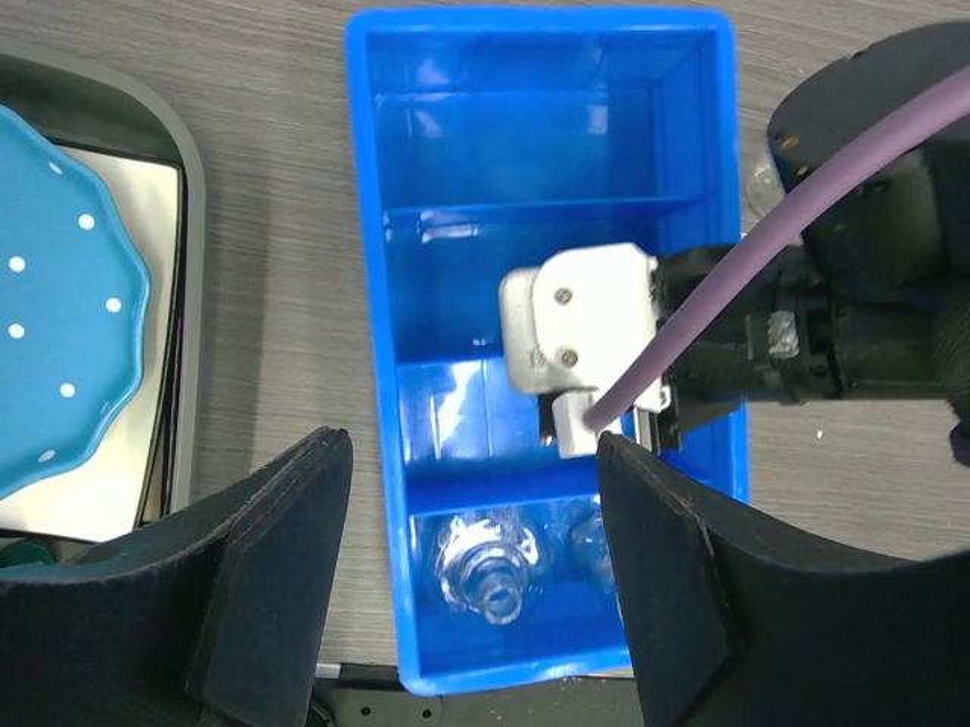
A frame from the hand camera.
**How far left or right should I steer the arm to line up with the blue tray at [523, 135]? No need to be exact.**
Right 3 cm.

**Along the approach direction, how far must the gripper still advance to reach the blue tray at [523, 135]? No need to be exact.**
Around 27 cm.

